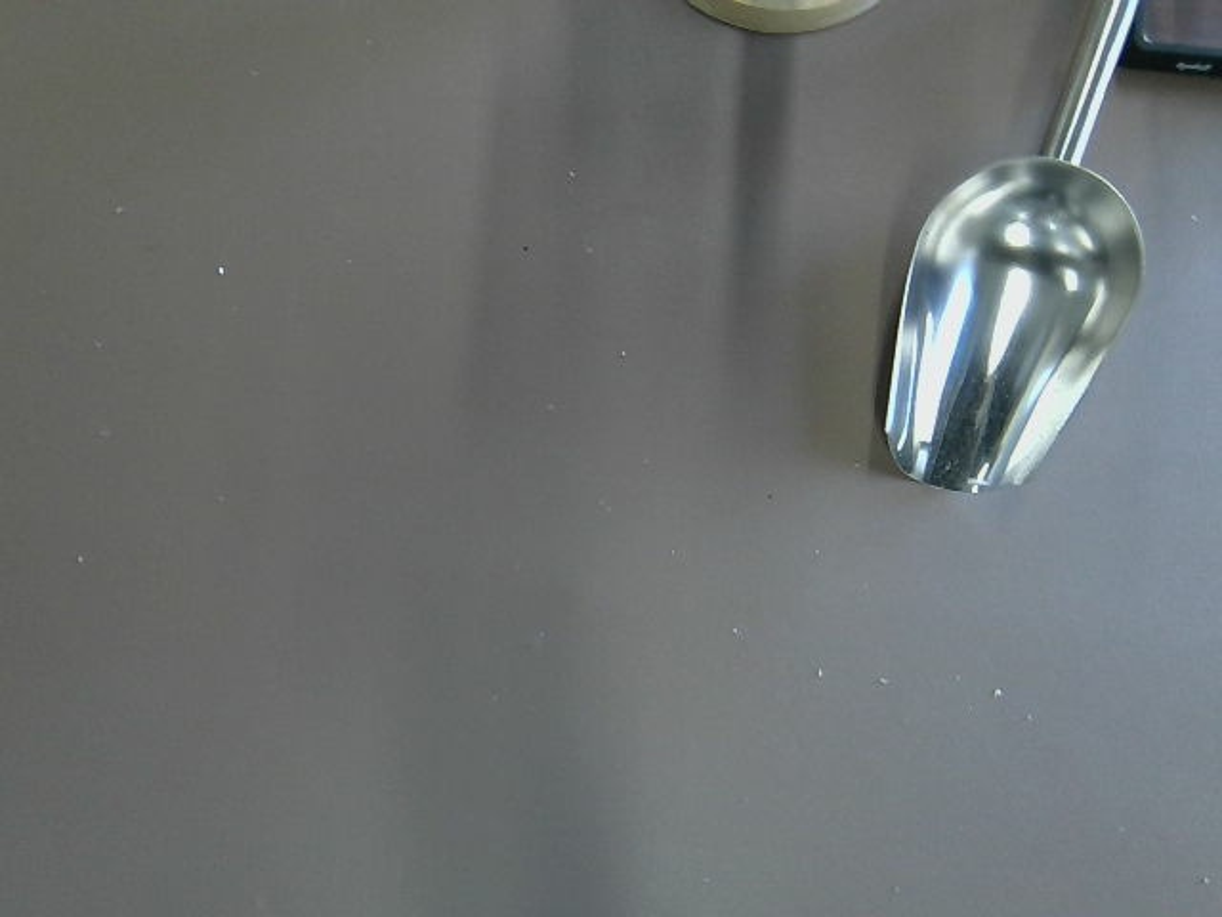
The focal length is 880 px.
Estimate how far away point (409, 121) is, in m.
0.43
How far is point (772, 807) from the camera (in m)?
0.40
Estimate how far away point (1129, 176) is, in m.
0.42
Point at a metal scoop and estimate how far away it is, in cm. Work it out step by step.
Position in the image: (1012, 342)
Edges: (944, 198), (1133, 303)
Apparent size = √((1133 - 944)² + (303 - 198)²) = 216 px
Actual size ≈ 9.2 cm
Distance = focal length · actual size / apparent size = 880 · 9.2 / 216 = 37.5 cm
